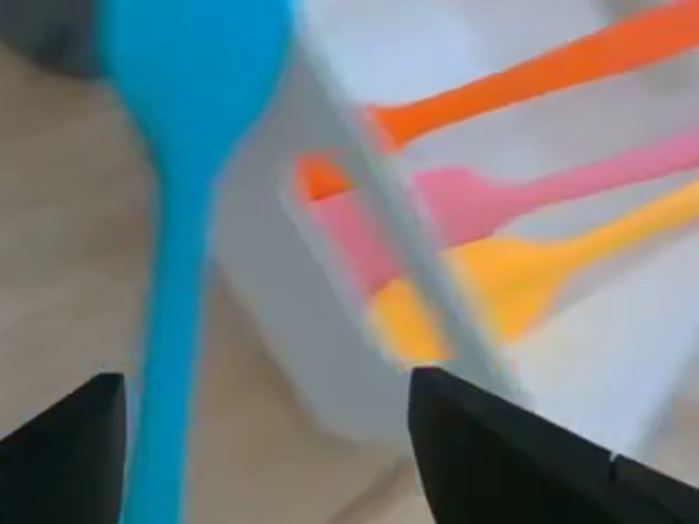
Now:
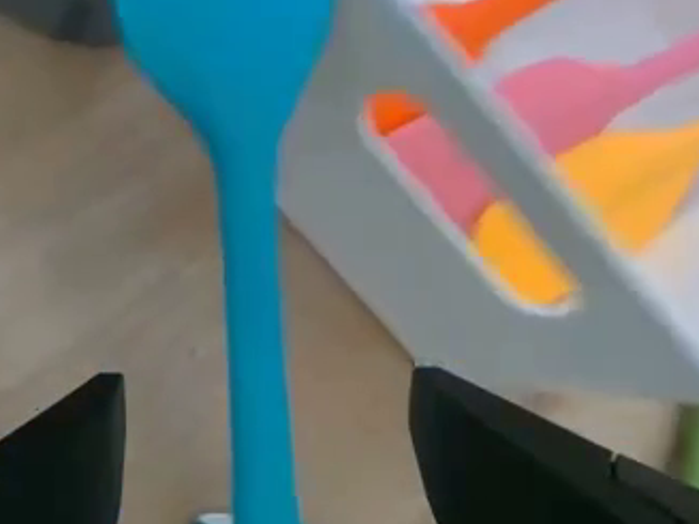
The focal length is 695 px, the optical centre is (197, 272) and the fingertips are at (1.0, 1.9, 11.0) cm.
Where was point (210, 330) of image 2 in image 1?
[126, 342]
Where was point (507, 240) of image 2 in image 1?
[404, 314]
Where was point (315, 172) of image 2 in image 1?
[244, 219]
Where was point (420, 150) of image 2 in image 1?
[343, 222]
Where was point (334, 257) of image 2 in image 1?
[250, 303]
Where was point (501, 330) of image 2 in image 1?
[381, 381]
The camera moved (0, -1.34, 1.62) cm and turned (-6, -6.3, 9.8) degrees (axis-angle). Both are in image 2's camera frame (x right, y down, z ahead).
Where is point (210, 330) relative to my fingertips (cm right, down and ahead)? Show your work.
In image 1: (126, 342)
Lens distortion: small
Without the rotation = (126, 342) rotated by (6, 6.3, -9.8) degrees = (209, 274)
Shift in y = 274 - 330 = -56 px
Pixels from centre = 274 - 272 = 2 px
Depth = (focal length * move down - pixels from centre * move ahead) / shift = (695 * (-1.34) - 2 * 1.62) / (-56) = (-931.3 - 3.24) / (-56) = -934.54 / (-56) = 16.7 cm
Right of the camera = (x - centre x) * depth / focal length = (210 - 197) * 16.7 / 695 = 0.3 cm
Down from the camera = (y - centre y) * depth / focal length = (330 - 272) * 16.7 / 695 = 1.4 cm
Offset = (right, down, depth) - fingertips = (0.3, 1.4, 16.7) - (1.0, 1.9, 11.0) = (-0.7, -0.5, 5.7) cm
Between the fingers? no
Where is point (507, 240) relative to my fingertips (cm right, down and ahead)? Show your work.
In image 1: (404, 314)
Lens distortion: small
Without the rotation = (404, 314) rotated by (6, 6.3, -9.8) degrees = (489, 198)
Shift in y = 198 - 240 = -42 px
Pixels from centre = 198 - 272 = -74 px
Depth = (focal length * move down - pixels from centre * move ahead) / shift = (695 * (-1.34) - (-74) * 1.62) / (-42) = (-931.3 - (-119.88)) / (-42) = -811.42 / (-42) = 19.3 cm
Right of the camera = (x - centre x) * depth / focal length = (507 - 197) * 19.3 / 695 = 8.6 cm
Down from the camera = (y - centre y) * depth / focal length = (240 - 272) * 19.3 / 695 = -0.9 cm
Offset = (right, down, depth) - fingertips = (8.6, -0.9, 19.3) - (1.0, 1.9, 11.0) = (7.6, -2.8, 8.3) cm
Between the fingers? no
